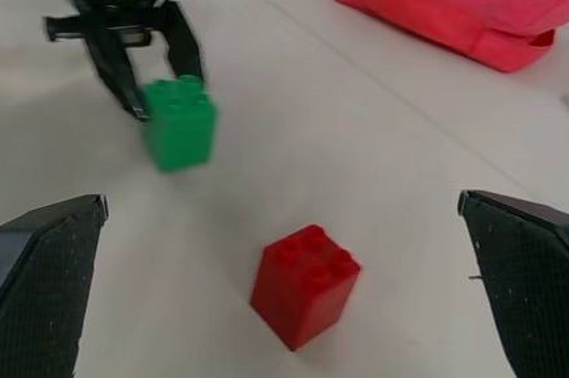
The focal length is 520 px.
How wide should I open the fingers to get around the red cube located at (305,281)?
48 millimeters
